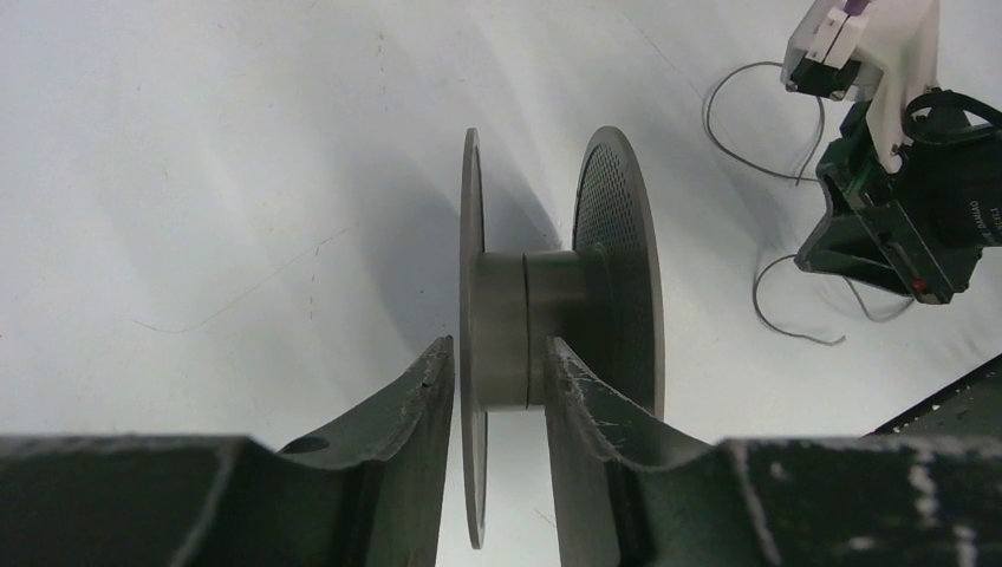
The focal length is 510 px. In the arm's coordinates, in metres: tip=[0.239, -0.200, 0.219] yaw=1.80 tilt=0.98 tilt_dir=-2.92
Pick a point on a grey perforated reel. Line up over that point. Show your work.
Grey perforated reel: pixel (579, 294)
Where the gripper would land: (500, 345)
Error right in the image ≈ 0.036 m
Error up in the image ≈ 0.022 m
Image right, in the arm's axes = (cos(yaw), sin(yaw)) = (cos(1.80), sin(1.80)) = (-0.227, 0.974)
Image up, in the arm's axes = (-sin(yaw), cos(yaw)) = (-0.974, -0.227)
Move = error right × image right + error up × image up = 0.036 × (-0.227, 0.974) + 0.022 × (-0.974, -0.227) = (-0.030, 0.030) m
Target = tip + move = (0.239, -0.200) + (-0.030, 0.030) = (0.209, -0.170) m
Length of the move = √((-0.030)² + 0.030²) = 0.042 m
Lined up before moving (within 0.02 m)? 0.042 ≥ 0.02, so no
